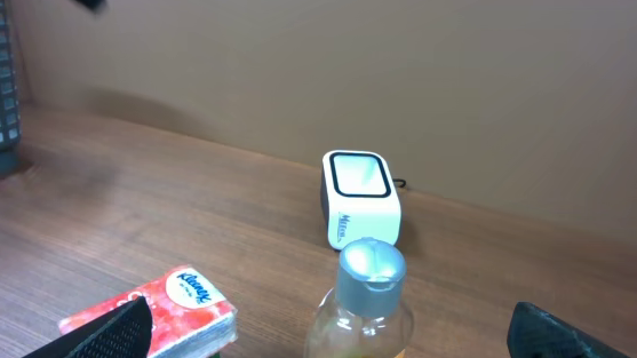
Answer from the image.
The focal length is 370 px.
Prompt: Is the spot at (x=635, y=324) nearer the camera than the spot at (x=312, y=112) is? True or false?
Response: true

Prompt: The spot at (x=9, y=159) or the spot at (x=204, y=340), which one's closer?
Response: the spot at (x=204, y=340)

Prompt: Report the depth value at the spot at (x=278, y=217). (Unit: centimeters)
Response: 51.3 cm

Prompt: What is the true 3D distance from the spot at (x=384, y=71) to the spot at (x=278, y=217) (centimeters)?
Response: 28.2 cm

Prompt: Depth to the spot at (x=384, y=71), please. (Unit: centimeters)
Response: 58.2 cm

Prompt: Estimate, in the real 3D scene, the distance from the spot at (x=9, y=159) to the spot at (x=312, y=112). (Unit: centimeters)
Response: 47.4 cm

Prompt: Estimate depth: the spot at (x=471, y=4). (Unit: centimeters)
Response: 50.3 cm

